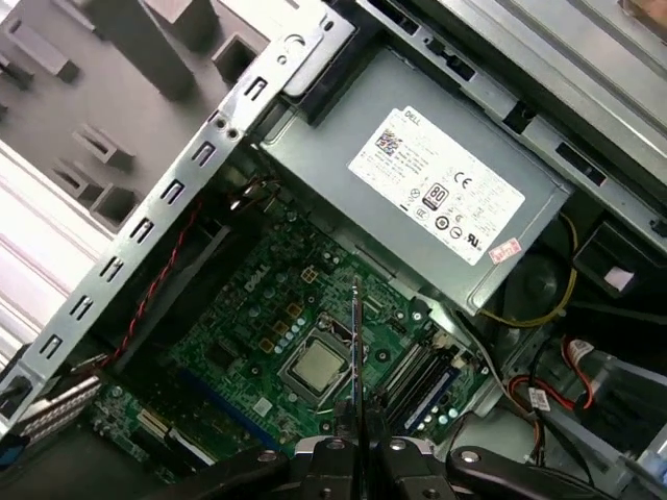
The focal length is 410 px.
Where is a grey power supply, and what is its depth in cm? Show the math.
Location: (438, 199)
Endpoints: (334, 106), (518, 256)
Span in the image = sqrt((518 - 334)^2 + (256 - 106)^2) = 237 px
True span: about 11.5 cm
Distance from the camera = focal length * true span / span in the image = 410 * 11.5 / 237 = 19.9 cm
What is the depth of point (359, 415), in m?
0.138
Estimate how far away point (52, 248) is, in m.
0.352
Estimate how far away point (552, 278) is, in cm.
35.2
